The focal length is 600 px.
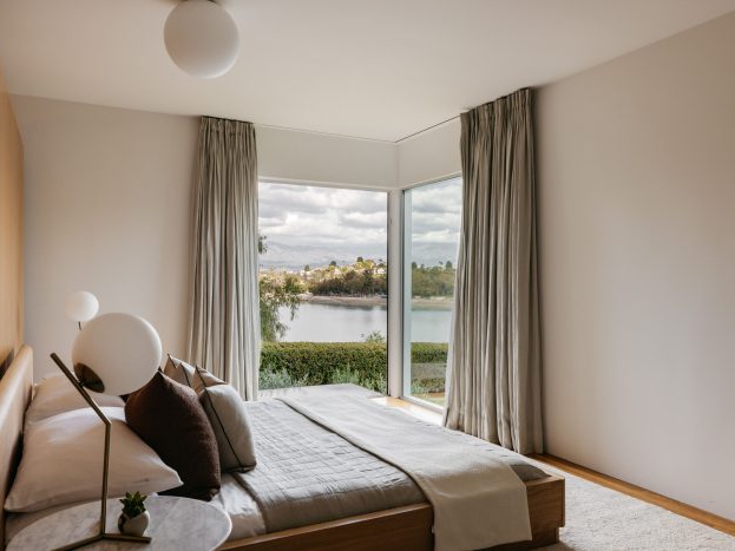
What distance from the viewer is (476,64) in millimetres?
3754

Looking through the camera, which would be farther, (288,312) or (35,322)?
(288,312)

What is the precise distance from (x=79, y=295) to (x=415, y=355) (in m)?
3.16

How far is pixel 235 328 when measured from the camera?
16.7 feet

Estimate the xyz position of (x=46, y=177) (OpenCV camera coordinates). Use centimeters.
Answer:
(-242, -74, 457)

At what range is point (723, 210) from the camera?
10.0 ft

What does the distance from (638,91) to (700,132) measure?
0.50 m

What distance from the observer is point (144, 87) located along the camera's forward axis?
4.29m

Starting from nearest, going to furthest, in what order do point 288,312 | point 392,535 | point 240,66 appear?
point 392,535, point 240,66, point 288,312

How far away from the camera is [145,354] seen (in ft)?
5.11

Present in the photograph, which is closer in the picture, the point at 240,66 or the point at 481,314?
the point at 240,66

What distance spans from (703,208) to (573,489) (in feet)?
5.66

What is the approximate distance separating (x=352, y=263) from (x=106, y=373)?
4638mm

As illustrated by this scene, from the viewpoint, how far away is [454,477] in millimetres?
2438

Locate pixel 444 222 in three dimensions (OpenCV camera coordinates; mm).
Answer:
(711, -491, 5495)

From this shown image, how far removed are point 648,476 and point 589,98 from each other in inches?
93.0

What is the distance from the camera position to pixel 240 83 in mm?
4174

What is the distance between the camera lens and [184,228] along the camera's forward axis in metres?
5.05

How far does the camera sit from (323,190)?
593 cm

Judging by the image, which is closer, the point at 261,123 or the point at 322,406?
the point at 322,406

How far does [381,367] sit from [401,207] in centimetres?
166

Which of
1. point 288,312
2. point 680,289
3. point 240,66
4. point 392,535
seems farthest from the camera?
point 288,312

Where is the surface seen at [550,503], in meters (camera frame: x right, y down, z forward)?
(0.80, 0.99, 2.57)
